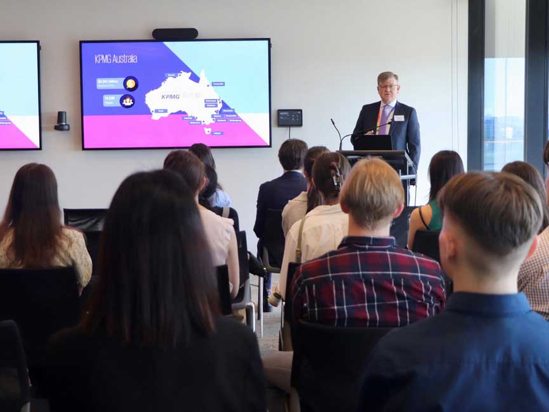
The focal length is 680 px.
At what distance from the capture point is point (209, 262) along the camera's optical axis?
53.9 inches

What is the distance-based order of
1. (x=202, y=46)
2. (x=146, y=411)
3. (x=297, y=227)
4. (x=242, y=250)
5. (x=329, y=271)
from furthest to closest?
(x=202, y=46), (x=242, y=250), (x=297, y=227), (x=329, y=271), (x=146, y=411)

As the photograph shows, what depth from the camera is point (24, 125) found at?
738 centimetres

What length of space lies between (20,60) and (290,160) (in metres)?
4.01

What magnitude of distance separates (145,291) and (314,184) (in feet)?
6.85

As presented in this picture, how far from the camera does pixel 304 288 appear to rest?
2.01m

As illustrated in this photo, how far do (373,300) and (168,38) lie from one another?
5891 mm

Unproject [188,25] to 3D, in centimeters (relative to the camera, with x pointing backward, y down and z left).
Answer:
(-735, -196, 93)

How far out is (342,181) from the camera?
318 centimetres

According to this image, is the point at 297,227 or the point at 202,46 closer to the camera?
the point at 297,227

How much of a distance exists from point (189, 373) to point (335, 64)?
20.9 feet

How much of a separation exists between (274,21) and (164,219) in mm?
6361

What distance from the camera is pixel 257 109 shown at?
7303 millimetres

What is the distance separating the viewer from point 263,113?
731cm

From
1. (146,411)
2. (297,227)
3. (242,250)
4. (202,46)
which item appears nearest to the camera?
(146,411)

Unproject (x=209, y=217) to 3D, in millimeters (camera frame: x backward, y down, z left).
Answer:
(-3115, 51, 297)

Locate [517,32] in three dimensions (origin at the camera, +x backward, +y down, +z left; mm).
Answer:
(-5949, -1544, -2159)

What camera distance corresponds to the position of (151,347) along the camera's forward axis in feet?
4.23

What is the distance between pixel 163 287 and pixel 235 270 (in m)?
1.99

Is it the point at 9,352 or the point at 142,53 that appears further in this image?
the point at 142,53

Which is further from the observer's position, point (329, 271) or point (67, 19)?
point (67, 19)

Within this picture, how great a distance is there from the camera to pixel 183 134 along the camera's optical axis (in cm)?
733

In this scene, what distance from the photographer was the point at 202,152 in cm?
460
